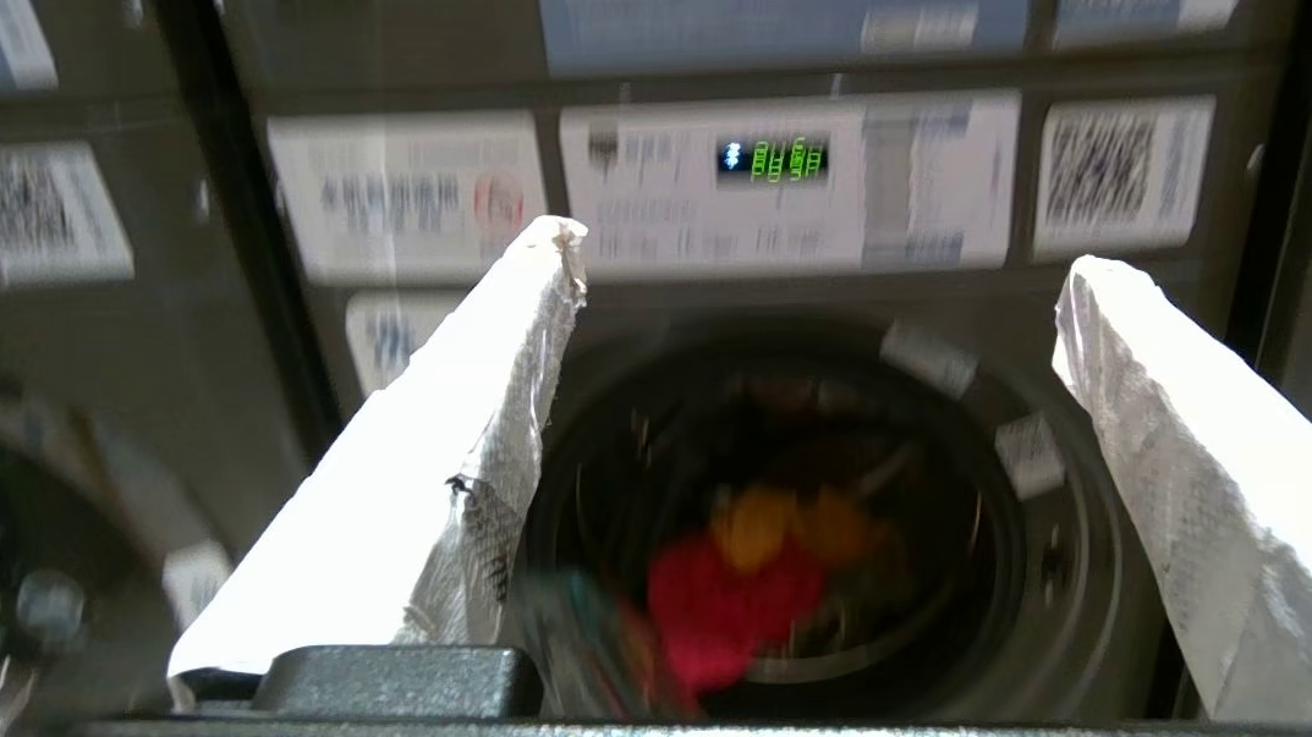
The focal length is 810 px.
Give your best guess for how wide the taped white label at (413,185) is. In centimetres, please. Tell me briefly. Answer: 10.7 cm, roughly.
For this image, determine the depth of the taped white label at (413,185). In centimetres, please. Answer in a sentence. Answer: The taped white label at (413,185) sits about 48.7 cm away.
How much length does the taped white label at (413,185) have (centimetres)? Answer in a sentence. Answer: I'd guess 16.7 cm.
